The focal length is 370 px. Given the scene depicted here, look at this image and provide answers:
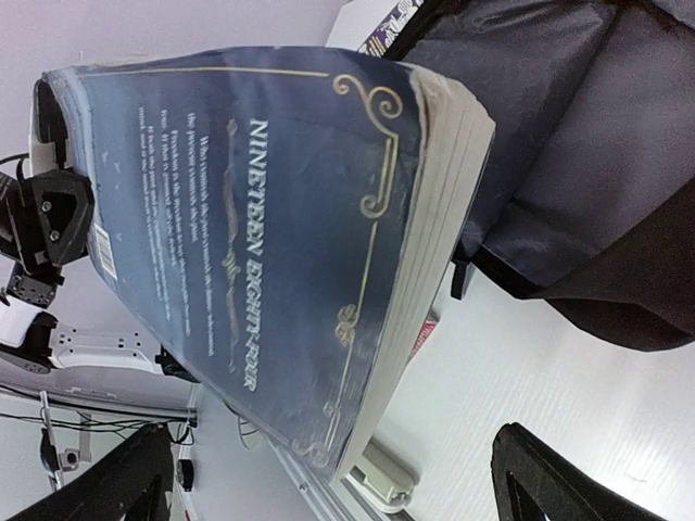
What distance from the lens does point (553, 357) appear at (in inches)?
9.27

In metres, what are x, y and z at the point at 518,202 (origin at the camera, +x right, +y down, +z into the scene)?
(0.136, -0.045, 0.260)

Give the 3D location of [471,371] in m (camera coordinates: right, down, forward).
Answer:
(0.110, 0.092, 0.290)

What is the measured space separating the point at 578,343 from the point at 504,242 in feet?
0.31

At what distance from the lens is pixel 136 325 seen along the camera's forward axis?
70.9 centimetres

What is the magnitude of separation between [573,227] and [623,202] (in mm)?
40

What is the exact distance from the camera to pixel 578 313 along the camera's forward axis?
20.1 cm

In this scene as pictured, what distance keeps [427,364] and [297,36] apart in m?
0.70

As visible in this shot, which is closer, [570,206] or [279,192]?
[279,192]

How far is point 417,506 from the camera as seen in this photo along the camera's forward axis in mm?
290

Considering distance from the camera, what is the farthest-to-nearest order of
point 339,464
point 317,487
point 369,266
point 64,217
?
point 317,487
point 64,217
point 339,464
point 369,266

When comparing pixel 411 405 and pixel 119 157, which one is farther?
pixel 411 405

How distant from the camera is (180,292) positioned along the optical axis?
0.15 m

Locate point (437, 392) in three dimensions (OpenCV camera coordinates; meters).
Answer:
(0.087, 0.117, 0.312)

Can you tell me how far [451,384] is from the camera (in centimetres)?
30.4

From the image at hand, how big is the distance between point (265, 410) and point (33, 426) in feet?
3.05

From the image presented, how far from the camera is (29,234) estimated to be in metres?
0.21

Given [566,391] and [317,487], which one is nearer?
[566,391]

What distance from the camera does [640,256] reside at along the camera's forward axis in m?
0.14

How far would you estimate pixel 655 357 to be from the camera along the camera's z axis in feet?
0.57

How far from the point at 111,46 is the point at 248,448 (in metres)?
0.75

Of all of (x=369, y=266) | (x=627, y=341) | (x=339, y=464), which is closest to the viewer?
(x=369, y=266)

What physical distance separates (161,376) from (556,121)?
0.85m
